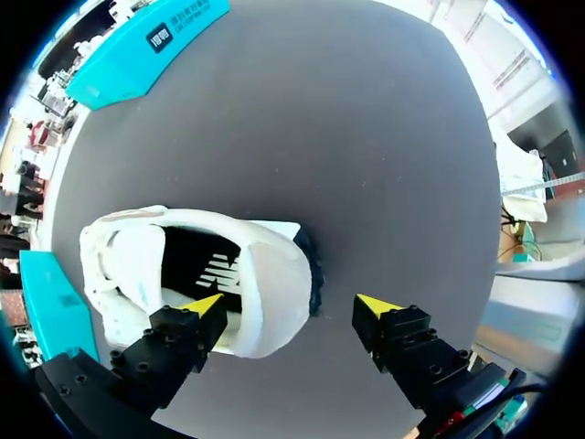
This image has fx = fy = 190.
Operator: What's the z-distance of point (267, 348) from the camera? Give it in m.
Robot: 0.066 meters
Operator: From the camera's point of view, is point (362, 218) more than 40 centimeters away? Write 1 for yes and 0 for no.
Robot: 0
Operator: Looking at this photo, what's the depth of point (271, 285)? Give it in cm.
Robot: 7.4 centimeters
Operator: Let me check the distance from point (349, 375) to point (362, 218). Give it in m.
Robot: 0.178 meters
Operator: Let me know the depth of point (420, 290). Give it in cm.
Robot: 16.9 centimeters
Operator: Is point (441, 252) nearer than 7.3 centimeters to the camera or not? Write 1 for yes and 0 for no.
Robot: 0
